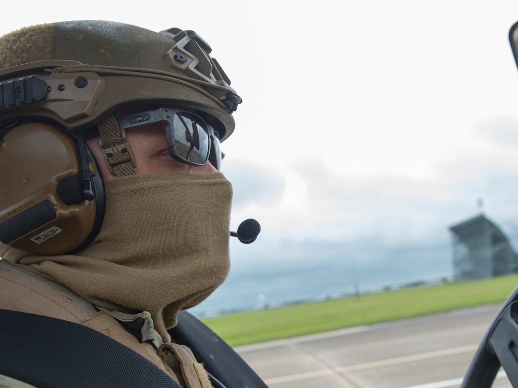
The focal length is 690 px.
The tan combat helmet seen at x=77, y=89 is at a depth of 59.8 centimeters.
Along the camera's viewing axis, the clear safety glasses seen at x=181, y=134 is 62.7 centimeters out.
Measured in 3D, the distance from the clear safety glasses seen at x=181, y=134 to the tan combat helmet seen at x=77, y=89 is 9.4 centimeters.
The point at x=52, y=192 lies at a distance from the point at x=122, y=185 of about 5.8 centimeters.
